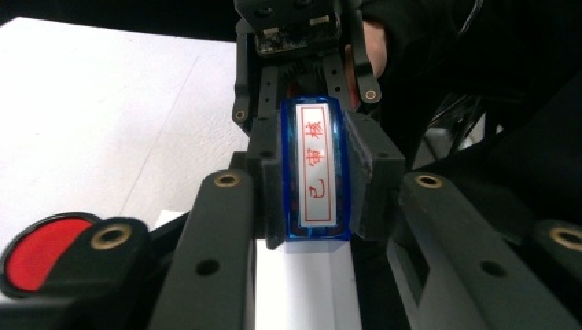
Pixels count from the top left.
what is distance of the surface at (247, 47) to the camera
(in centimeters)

17.3 cm

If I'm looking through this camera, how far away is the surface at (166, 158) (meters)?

0.305 m

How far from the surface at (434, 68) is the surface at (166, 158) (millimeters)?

328 mm

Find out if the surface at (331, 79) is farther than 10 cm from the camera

Yes

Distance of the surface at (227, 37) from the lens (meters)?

0.557 m

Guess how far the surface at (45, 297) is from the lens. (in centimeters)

4.3 cm

